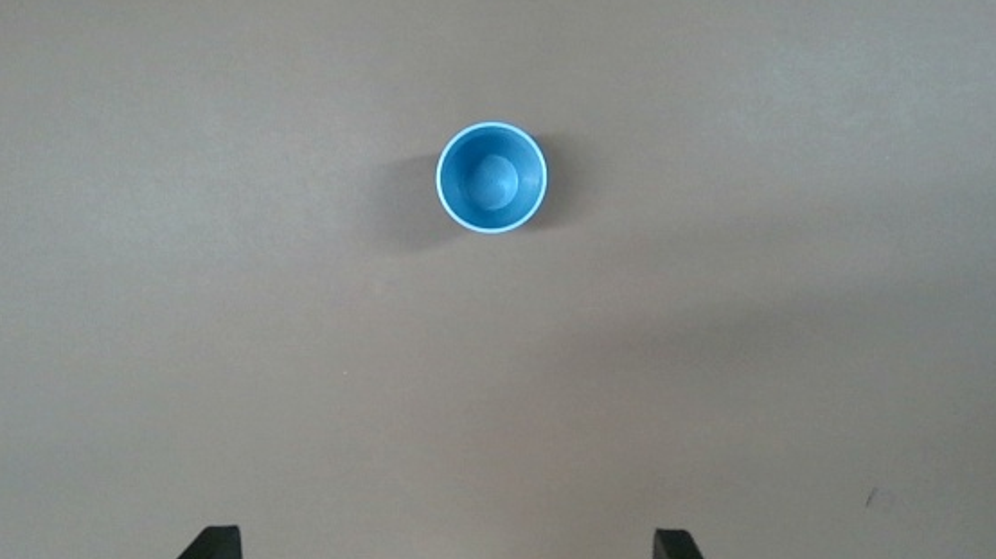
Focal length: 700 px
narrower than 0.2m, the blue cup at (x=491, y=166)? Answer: Yes
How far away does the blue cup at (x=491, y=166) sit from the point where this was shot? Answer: 57cm
